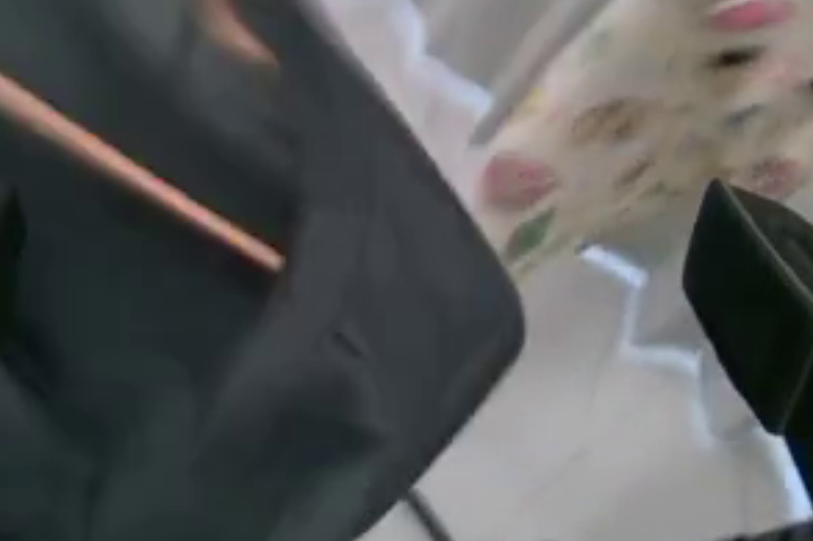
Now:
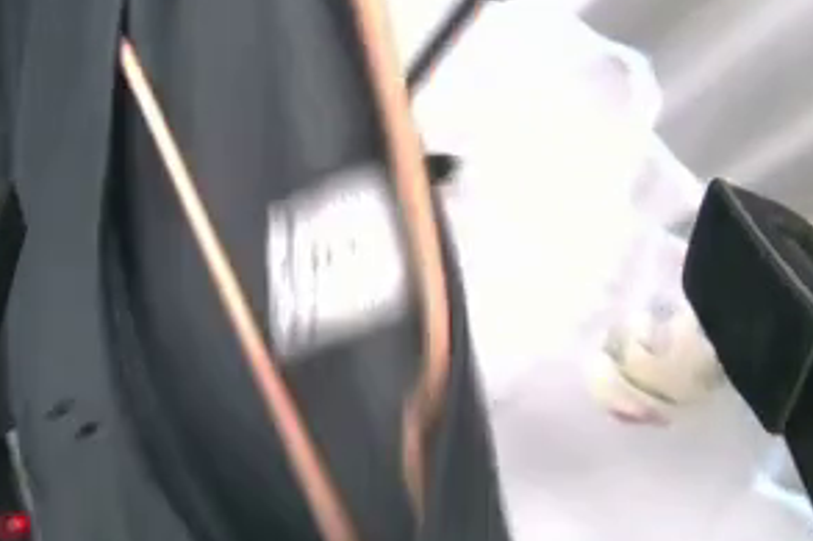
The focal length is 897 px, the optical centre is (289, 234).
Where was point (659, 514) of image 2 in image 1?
[542, 410]
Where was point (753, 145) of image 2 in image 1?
[518, 42]
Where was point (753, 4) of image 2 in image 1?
out of view
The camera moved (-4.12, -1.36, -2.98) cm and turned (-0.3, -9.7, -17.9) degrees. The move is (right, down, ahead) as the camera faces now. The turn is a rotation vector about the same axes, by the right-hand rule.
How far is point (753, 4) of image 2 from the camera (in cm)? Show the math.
Match in image 1: out of view, so can't triangulate
Estimated depth ~ 135.2 cm
